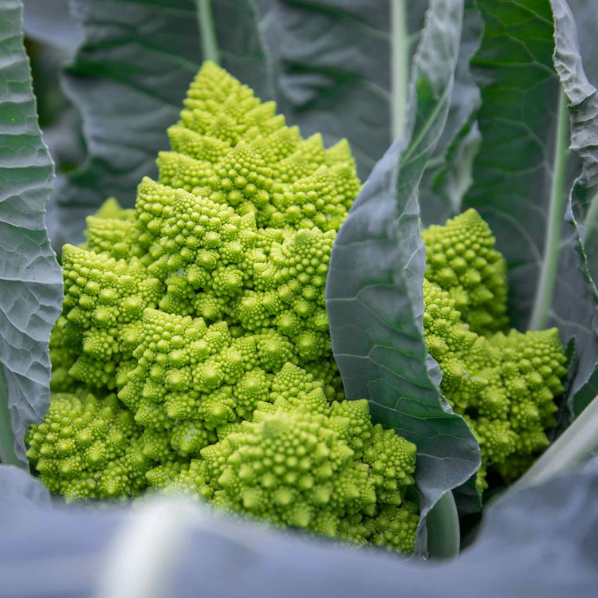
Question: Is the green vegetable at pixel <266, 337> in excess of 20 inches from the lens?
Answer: No

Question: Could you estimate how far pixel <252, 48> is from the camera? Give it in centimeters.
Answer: 37.1

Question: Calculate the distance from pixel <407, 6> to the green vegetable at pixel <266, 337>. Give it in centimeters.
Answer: 15.9

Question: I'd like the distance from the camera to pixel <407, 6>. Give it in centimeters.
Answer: 37.5

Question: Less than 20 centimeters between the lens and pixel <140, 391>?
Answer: No

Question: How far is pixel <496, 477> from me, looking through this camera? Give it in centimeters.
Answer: 32.8

